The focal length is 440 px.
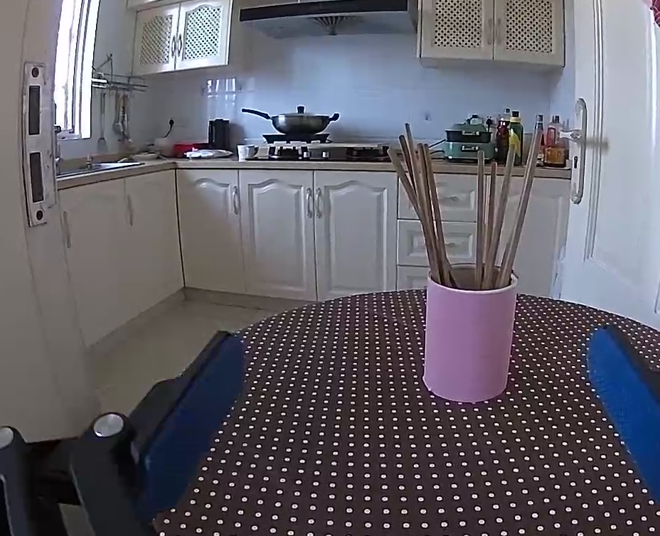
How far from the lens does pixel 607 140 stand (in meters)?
0.67

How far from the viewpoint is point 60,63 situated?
67.16 inches

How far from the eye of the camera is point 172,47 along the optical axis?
79.89 inches

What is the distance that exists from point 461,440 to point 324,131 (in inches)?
79.69

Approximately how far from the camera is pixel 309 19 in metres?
1.75

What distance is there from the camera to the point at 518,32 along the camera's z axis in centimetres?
157.5

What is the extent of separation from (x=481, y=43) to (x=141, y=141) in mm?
1931

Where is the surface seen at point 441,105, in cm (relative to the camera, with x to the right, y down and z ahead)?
(52.5, -78.7, 196.9)

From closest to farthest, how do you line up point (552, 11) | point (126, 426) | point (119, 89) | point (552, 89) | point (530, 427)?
1. point (126, 426)
2. point (530, 427)
3. point (552, 11)
4. point (552, 89)
5. point (119, 89)

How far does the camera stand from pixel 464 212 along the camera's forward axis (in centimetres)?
166.3

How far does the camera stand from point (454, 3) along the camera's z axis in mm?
1618

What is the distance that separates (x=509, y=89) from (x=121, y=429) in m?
2.17

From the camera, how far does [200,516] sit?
223mm

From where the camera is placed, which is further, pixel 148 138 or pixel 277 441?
pixel 148 138

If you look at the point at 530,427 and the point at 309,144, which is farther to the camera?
the point at 309,144

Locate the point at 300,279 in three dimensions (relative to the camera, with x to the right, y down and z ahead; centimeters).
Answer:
(-13.1, 5.2, 193.7)

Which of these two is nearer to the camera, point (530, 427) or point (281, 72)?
point (530, 427)

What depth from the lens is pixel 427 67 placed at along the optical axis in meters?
1.92

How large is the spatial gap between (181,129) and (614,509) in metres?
2.59

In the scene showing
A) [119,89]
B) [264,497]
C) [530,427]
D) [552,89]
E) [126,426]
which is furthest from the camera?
[119,89]

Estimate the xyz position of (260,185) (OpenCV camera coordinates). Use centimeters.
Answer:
(-30.5, -34.6, 186.0)

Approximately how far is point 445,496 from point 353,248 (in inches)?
63.33

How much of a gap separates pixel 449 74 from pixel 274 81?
907 mm
